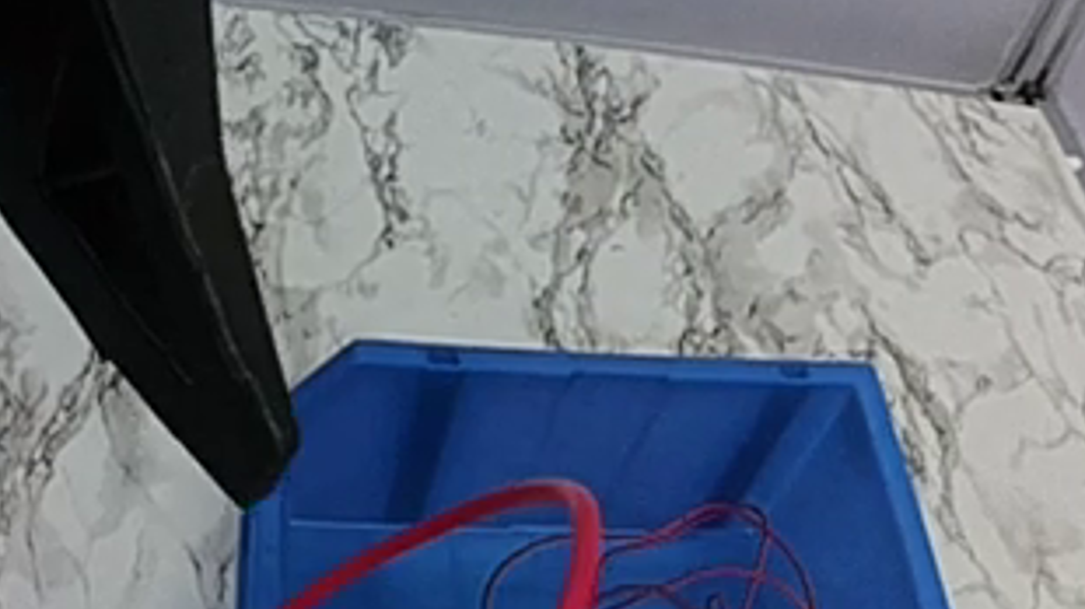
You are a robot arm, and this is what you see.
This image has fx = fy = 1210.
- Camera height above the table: 17.7 inches
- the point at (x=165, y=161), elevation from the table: 14.1 inches
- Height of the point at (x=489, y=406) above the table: 3.7 inches
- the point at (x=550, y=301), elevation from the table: 0.0 inches
